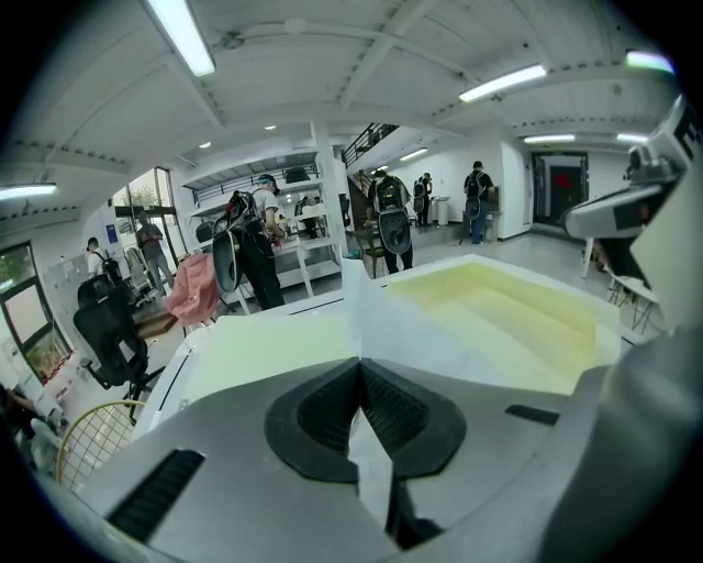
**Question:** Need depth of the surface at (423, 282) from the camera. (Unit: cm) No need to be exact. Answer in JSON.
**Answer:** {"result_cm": 29}

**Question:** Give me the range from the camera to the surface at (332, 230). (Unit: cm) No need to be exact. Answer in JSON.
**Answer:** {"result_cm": 255}

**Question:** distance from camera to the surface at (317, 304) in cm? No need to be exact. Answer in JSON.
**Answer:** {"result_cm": 38}

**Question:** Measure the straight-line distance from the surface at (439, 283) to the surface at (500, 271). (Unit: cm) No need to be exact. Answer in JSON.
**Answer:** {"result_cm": 12}

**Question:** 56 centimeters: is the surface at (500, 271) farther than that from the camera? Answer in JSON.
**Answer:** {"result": false}

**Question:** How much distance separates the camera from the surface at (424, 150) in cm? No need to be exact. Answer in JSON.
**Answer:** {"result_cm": 383}

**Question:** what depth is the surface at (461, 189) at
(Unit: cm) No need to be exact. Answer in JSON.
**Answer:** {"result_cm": 375}

